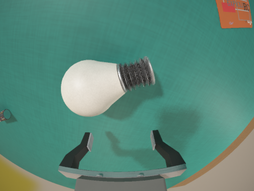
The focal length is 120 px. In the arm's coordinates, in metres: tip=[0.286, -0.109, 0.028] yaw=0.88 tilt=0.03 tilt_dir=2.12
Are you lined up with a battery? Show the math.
Battery: at (5, 115)
Going straight down, the gripper lands at: (121, 118)
Gap right in the image ~ -0.231 m
Gap up in the image ~ 0.016 m
Image right, in the arm's axes = (cos(yaw), sin(yaw)) = (cos(0.88), sin(0.88)) = (0.637, 0.771)
Image up, in the arm's axes = (-sin(yaw), cos(yaw)) = (-0.771, 0.637)
Move = gap right * image right + gap up * image up = -0.231 * (0.637, 0.771) + 0.016 * (-0.771, 0.637) = (-0.159, -0.168) m
Goal = tip + move = (0.286, -0.109) + (-0.159, -0.168) = (0.127, -0.277) m
Length of the move = sqrt((-0.159)**2 + (-0.168)**2) = 0.231 m
Lined up (within 0.02 m)? 0.231 >= 0.02, so no
